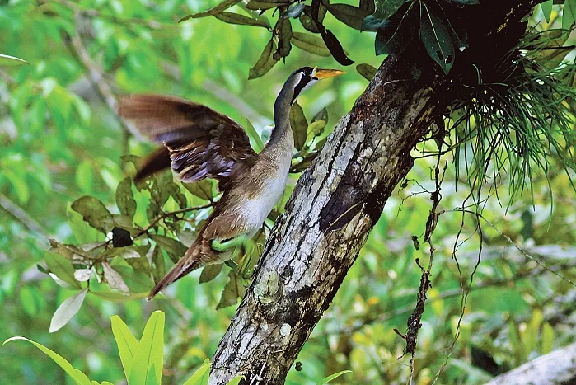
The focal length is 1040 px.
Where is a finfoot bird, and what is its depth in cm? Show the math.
Location: (219, 162)
Edges: (152, 298), (297, 70)
Apparent size = √((297 - 152)² + (298 - 70)²) = 270 px
True size ≈ 47.0 cm
Depth = focal length × true size / apparent size = 1040 × 47.0 / 270 = 181.0 cm
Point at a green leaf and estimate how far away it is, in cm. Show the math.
Location: (437, 39)
Edges: (424, 4), (448, 72)
Apparent size = √((448 - 424)² + (72 - 4)²) = 72 px
True size ≈ 10.8 cm
Depth = focal length × true size / apparent size = 1040 × 10.8 / 72 = 156.0 cm
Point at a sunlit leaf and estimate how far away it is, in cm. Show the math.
Location: (124, 344)
Edges: (117, 316), (129, 377)
Apparent size = √((129 - 117)² + (377 - 316)²) = 62 px
True size ≈ 9.5 cm
Depth = focal length × true size / apparent size = 1040 × 9.5 / 62 = 159.4 cm
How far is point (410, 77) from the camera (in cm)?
161.3
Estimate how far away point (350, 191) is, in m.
1.627
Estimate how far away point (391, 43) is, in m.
1.597
